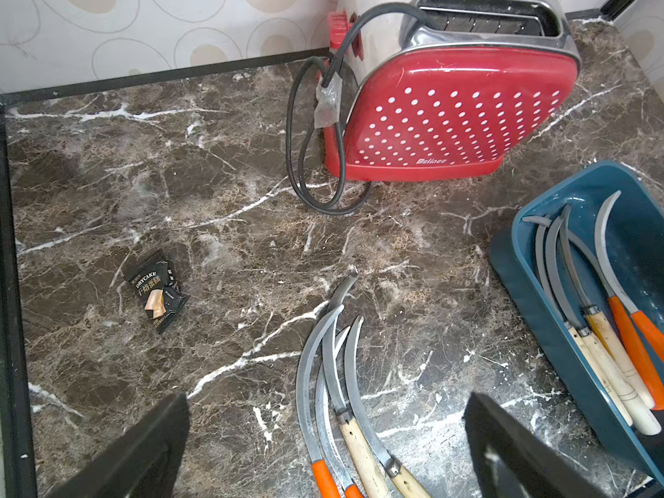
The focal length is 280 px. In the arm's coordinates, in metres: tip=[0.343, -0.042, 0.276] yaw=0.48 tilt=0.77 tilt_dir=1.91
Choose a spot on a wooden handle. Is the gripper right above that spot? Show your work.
Wooden handle: pixel (366, 463)
Where the gripper would land: (300, 357)
Offset right in the image: about 0.074 m
Offset up in the image: about -0.103 m
Image right, in the arm's axes = (cos(yaw), sin(yaw)) = (cos(0.48), sin(0.48)) = (0.887, 0.462)
Image up, in the arm's axes = (-sin(yaw), cos(yaw)) = (-0.462, 0.887)
Move = offset right * image right + offset up * image up = 0.074 * (0.887, 0.462) + (-0.103) * (-0.462, 0.887) = (0.113, -0.057) m
New position = tip + move = (0.343, -0.042) + (0.113, -0.057) = (0.456, -0.099) m
Length of the move = sqrt(0.113^2 + (-0.057)^2) = 0.127 m
Lined up (within 0.02 m)? 0.127 >= 0.02, so no
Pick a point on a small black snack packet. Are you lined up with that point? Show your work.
Small black snack packet: pixel (153, 281)
Where the gripper would land: (300, 357)
Offset right in the image: about -0.174 m
Offset up in the image: about 0.083 m
Image right, in the arm's axes = (cos(yaw), sin(yaw)) = (cos(0.48), sin(0.48)) = (0.887, 0.462)
Image up, in the arm's axes = (-sin(yaw), cos(yaw)) = (-0.462, 0.887)
Move = offset right * image right + offset up * image up = -0.174 * (0.887, 0.462) + 0.083 * (-0.462, 0.887) = (-0.193, -0.007) m
New position = tip + move = (0.343, -0.042) + (-0.193, -0.007) = (0.150, -0.049) m
Length of the move = sqrt((-0.193)^2 + (-0.007)^2) = 0.193 m
Lined up (within 0.02 m)? 0.193 >= 0.02, so no
